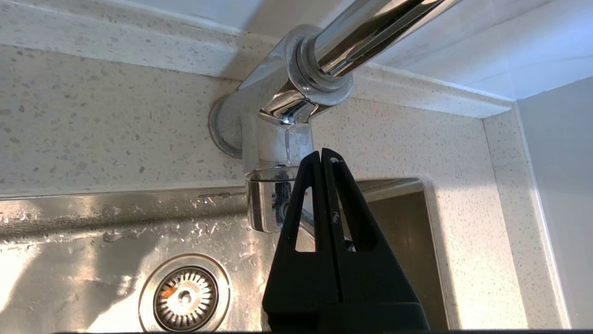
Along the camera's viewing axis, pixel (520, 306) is 0.39 meters out.
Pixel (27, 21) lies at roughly 0.17 meters from the camera.
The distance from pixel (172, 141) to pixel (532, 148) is 0.42 meters.
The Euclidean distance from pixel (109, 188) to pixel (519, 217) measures 0.46 meters.
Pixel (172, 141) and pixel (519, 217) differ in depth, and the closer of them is pixel (172, 141).
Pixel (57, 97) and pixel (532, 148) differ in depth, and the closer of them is pixel (57, 97).
